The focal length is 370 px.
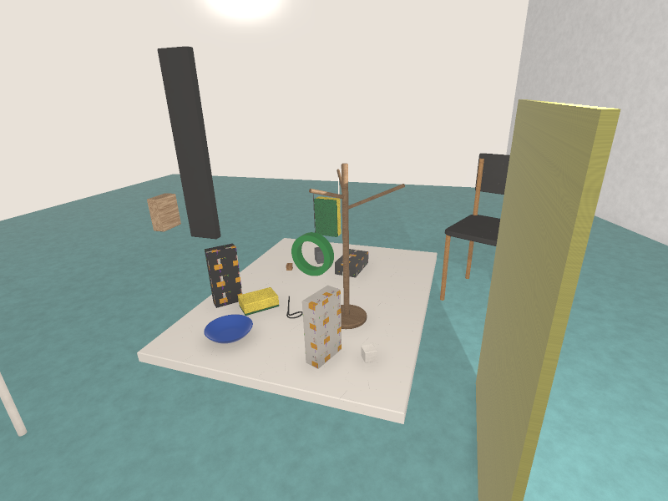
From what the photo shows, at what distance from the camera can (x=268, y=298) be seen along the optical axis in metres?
1.104

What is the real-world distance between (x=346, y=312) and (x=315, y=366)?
0.215 metres

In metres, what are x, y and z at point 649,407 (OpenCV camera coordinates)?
(1.275, 0.633, 1.511)

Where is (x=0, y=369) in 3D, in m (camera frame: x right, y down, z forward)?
(-1.632, 0.582, 1.827)

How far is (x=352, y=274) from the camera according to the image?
1295 millimetres

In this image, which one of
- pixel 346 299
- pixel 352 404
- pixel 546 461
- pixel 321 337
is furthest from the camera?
pixel 546 461

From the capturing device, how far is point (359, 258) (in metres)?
1.334

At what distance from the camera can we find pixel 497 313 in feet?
3.910

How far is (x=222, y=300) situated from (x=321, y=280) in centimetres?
33.2

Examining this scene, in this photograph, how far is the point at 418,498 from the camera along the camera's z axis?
1.190 m

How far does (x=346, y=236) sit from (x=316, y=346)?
0.288 metres

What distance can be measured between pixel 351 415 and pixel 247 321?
0.746m

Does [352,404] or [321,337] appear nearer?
[352,404]

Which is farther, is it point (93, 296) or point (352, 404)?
point (93, 296)

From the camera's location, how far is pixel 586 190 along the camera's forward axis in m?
0.489

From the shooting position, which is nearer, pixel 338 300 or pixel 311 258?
pixel 338 300

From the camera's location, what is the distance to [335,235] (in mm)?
1133

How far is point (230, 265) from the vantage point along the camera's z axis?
3.637 feet

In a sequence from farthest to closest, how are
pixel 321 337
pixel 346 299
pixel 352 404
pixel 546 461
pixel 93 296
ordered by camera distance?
pixel 93 296
pixel 546 461
pixel 346 299
pixel 321 337
pixel 352 404

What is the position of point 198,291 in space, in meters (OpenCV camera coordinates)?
(-0.915, 0.279, 2.519)

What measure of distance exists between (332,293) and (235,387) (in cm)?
106.4

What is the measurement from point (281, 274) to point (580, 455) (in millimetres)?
1235

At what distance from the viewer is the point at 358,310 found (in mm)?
1073
